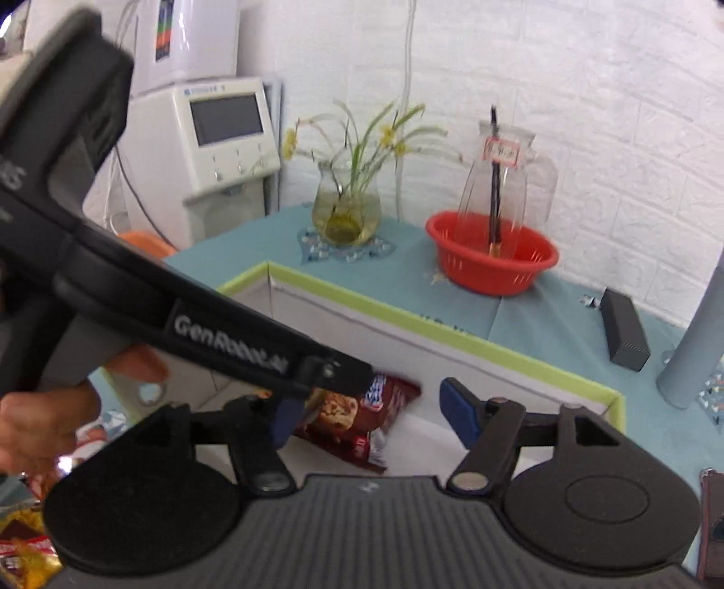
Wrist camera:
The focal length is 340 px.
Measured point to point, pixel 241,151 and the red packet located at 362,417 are 0.579 metres apart.
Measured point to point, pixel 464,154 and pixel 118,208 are 0.961 metres apart.
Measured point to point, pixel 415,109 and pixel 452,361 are 0.378 metres apart.
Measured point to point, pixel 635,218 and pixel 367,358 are 0.450 metres apart.
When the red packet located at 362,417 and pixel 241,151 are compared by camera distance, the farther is pixel 241,151.
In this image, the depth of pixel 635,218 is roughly 0.381 metres.
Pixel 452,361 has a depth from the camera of 0.214 metres.
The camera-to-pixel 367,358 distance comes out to 0.250 metres.
